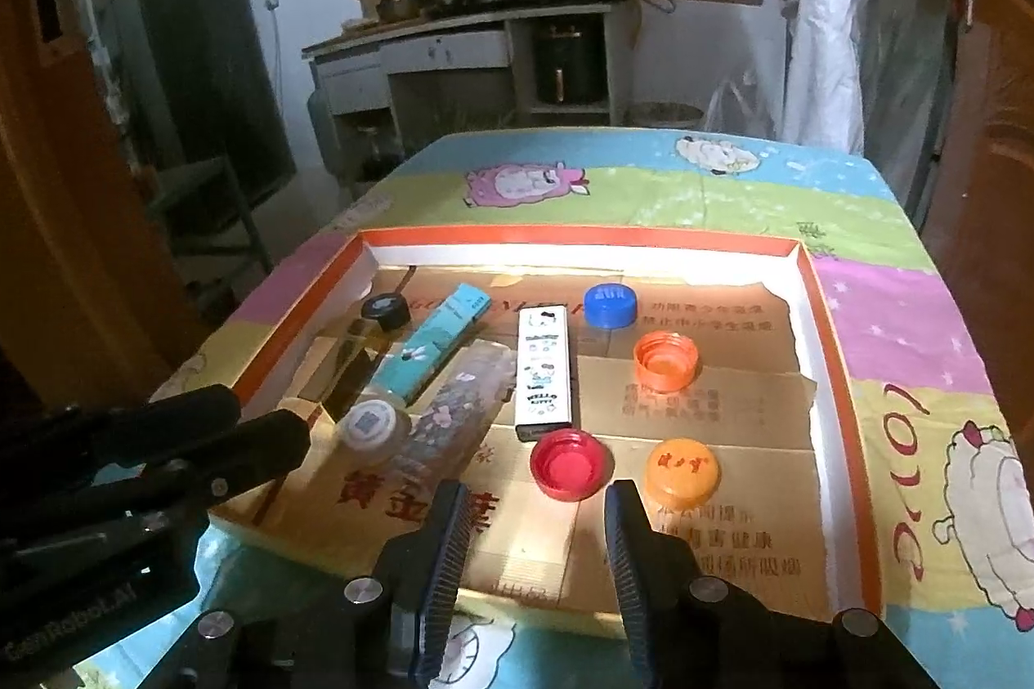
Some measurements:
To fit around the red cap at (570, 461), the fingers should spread 3.2 centimeters.
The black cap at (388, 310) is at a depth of 29.2 centimeters.
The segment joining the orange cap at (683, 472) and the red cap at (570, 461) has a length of 4.8 centimeters.
